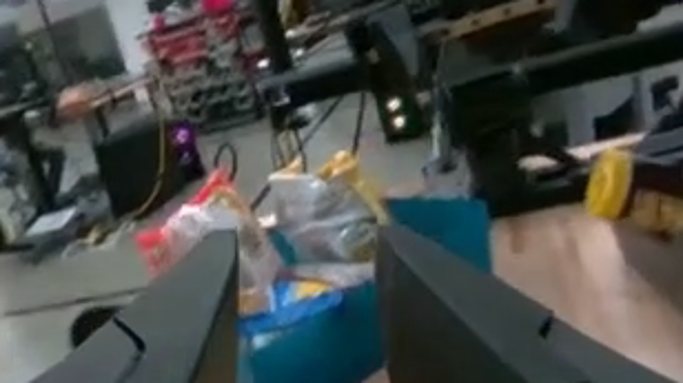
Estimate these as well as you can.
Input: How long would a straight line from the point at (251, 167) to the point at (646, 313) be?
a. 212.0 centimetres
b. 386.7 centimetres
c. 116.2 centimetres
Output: b.
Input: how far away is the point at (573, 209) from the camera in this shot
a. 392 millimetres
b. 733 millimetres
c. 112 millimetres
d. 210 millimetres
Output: b.
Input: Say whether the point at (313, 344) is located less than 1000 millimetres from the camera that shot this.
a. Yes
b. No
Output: a.
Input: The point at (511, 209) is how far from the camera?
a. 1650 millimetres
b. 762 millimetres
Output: b.
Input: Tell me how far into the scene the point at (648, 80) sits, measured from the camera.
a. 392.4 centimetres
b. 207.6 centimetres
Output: b.
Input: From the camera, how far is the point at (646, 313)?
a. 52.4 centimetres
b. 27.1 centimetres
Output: a.
